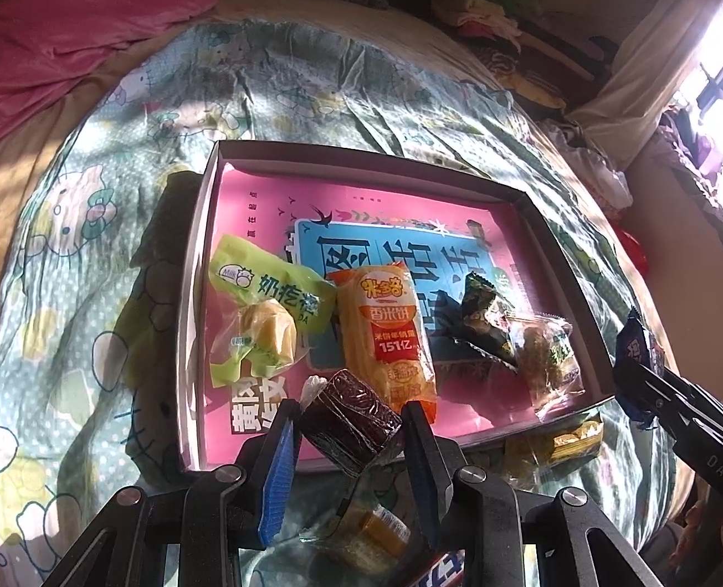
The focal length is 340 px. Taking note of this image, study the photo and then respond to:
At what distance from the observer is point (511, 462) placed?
7.11 inches

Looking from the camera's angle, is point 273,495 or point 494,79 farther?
point 494,79

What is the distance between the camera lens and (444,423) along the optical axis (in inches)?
7.35

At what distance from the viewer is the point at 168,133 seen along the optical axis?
0.253 metres

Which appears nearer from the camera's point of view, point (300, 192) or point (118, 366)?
point (118, 366)

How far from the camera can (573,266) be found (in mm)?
326

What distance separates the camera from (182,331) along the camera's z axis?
5.71 inches

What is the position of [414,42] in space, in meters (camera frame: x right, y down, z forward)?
(0.158, -0.743, 0.800)

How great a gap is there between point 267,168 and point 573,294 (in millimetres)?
283

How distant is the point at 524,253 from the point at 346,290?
203 mm

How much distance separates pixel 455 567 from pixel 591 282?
332 millimetres

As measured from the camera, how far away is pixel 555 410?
8.33 inches

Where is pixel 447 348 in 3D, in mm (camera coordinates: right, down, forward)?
(56, 35, 217)

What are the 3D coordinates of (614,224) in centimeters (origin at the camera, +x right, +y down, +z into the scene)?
(112.9, -33.6, 120.4)

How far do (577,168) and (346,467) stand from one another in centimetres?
151.3

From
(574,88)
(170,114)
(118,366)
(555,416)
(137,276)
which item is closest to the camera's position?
(118,366)

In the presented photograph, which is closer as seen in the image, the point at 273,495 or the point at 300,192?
the point at 273,495

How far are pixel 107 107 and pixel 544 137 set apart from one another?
822 millimetres

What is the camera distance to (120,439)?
0.386 feet

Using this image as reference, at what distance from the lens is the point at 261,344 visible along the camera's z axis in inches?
6.04

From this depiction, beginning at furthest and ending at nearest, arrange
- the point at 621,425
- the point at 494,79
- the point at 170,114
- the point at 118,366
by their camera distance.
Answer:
the point at 494,79 > the point at 170,114 > the point at 621,425 > the point at 118,366

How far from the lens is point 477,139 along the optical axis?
17.93 inches

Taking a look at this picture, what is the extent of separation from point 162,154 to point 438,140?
1.062ft
